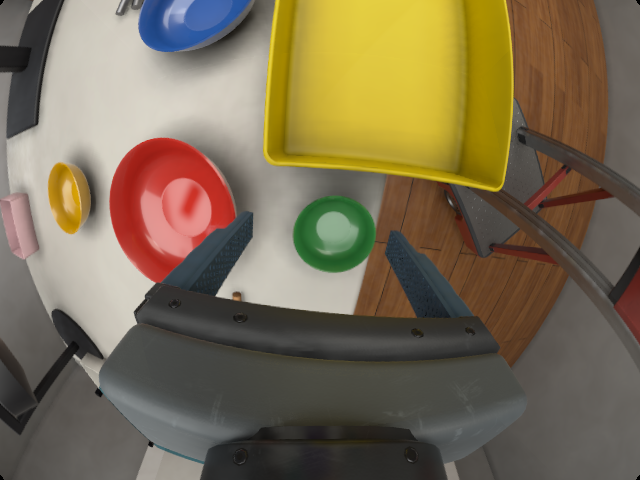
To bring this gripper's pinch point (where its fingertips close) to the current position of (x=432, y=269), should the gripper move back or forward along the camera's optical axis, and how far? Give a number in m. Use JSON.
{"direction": "back", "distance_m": 0.065}

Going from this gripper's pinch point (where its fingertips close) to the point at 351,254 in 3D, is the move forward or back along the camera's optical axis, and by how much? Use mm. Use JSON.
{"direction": "forward", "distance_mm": 75}

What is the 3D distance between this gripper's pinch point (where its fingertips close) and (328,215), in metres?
0.072

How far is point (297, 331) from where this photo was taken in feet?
0.224

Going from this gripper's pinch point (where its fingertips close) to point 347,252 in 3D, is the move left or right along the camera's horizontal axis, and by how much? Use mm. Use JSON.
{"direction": "right", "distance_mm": 32}

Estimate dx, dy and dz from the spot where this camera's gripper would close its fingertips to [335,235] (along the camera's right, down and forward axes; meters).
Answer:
(0.017, 0.000, 0.077)

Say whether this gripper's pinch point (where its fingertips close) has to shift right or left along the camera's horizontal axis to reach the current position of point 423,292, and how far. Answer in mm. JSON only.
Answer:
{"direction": "right", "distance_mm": 61}

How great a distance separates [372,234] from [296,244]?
0.084m

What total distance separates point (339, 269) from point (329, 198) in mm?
84

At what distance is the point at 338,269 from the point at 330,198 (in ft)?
0.276

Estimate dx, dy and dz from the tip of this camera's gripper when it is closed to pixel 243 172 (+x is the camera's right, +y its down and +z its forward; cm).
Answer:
(-9.0, -7.3, 5.3)

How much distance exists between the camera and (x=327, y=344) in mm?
65

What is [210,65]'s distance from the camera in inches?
8.16

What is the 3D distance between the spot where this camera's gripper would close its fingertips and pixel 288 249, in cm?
10.2

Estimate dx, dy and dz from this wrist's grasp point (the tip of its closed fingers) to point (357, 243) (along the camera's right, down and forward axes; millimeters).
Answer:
(44, 10, 75)

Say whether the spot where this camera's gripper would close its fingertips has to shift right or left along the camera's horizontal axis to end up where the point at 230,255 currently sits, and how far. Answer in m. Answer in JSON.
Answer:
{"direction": "left", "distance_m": 0.060}

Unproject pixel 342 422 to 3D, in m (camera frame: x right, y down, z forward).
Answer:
(0.005, 0.040, 0.041)

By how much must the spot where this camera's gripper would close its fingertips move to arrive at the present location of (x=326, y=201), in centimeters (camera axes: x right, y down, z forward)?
(0.6, -3.7, 5.3)

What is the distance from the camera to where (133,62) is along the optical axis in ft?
0.623

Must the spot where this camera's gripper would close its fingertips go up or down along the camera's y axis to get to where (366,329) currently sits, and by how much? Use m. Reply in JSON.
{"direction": "down", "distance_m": 0.035}
